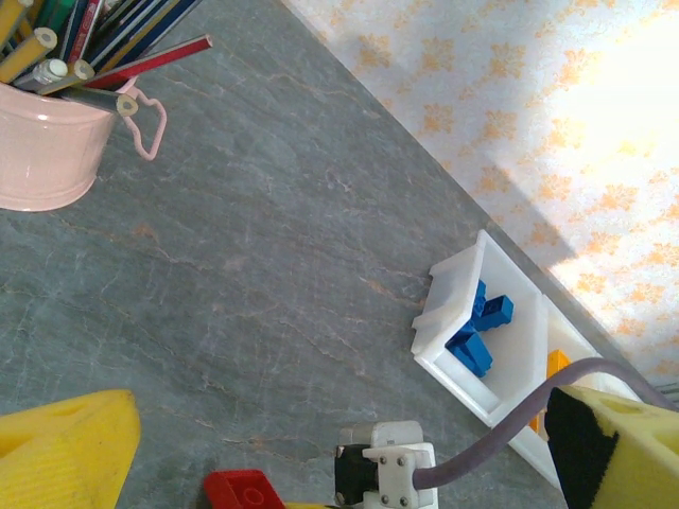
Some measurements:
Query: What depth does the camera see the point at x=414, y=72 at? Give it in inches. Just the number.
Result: 24.4
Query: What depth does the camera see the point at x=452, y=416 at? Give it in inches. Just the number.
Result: 17.5
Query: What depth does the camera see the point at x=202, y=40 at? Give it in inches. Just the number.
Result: 8.3
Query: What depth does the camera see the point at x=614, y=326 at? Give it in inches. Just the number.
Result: 32.2
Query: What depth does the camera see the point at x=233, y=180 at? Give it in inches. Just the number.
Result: 15.6
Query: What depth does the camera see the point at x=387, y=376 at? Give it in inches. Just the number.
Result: 16.2
